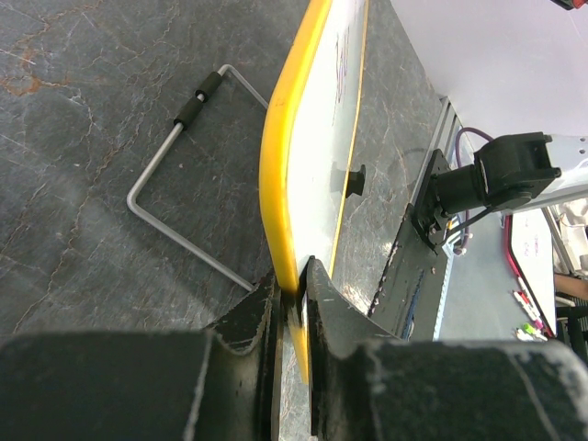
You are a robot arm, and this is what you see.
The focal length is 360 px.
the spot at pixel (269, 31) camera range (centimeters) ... 35
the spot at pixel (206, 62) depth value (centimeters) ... 28
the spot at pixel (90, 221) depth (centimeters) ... 19
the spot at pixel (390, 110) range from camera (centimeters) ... 52
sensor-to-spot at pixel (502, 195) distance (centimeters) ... 44
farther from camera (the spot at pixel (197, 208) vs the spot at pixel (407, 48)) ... spot at pixel (407, 48)
